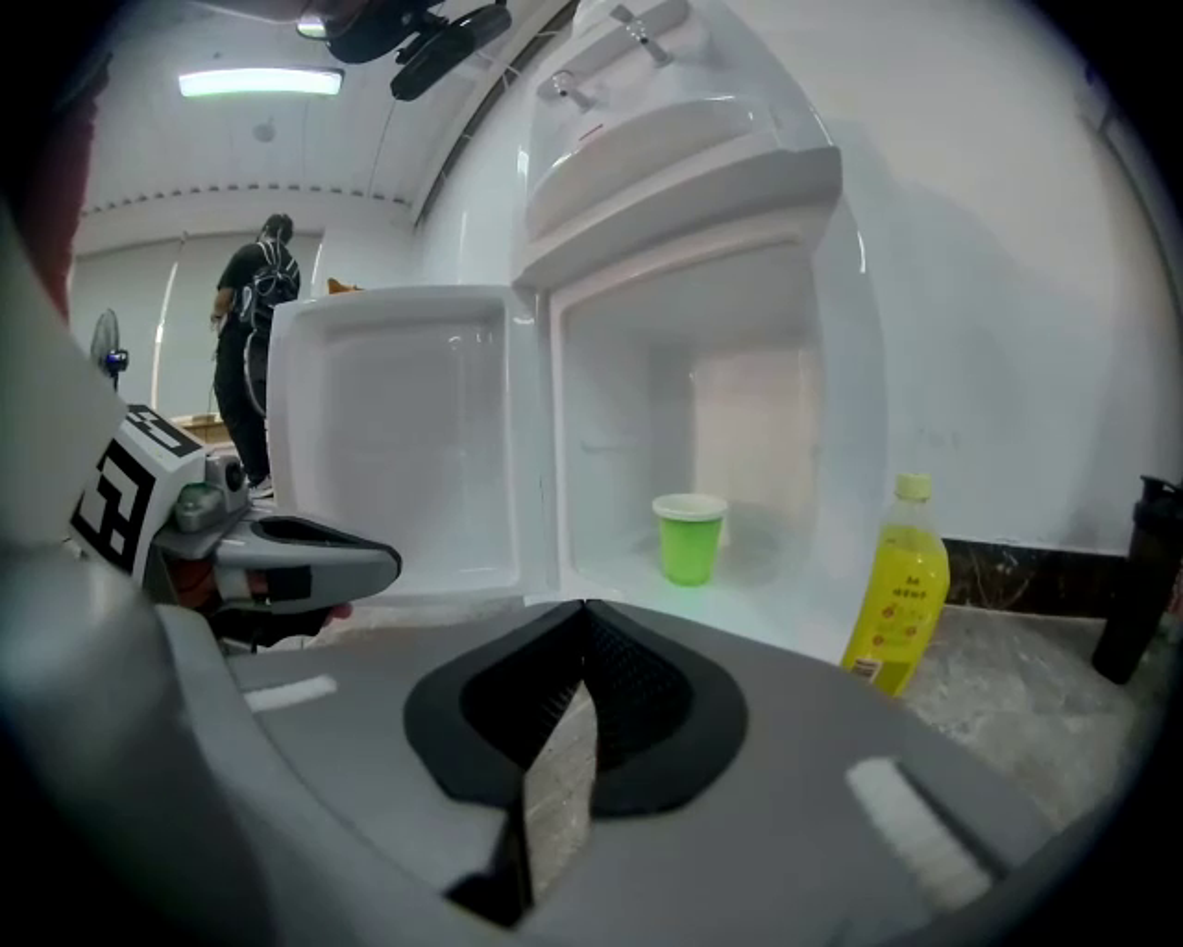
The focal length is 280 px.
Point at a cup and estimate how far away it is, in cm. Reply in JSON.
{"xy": [690, 537], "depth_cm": 24.0}
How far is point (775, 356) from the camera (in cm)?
27.3
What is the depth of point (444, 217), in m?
1.67
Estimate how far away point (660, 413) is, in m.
0.38
